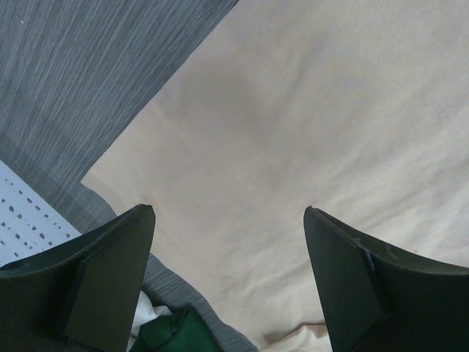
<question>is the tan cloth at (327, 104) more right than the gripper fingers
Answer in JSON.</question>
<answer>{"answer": true}</answer>
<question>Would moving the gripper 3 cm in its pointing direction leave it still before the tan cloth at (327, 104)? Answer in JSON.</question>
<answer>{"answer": true}</answer>
